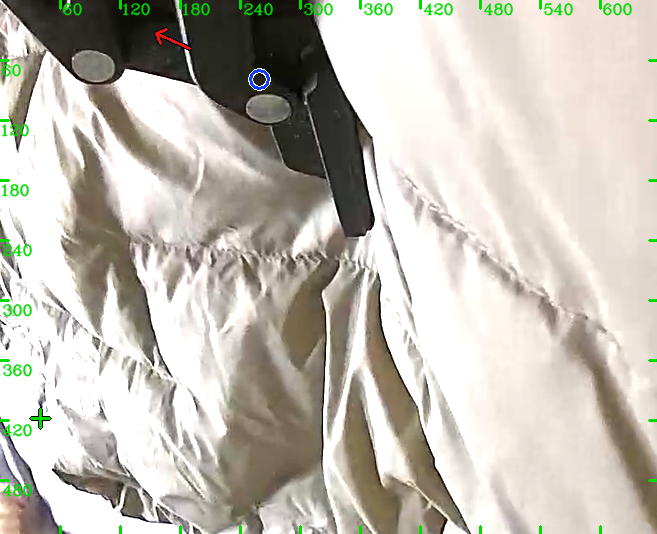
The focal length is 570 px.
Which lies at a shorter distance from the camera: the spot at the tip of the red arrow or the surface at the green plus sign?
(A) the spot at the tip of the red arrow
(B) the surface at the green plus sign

A

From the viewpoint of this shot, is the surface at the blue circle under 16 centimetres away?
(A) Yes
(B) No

A

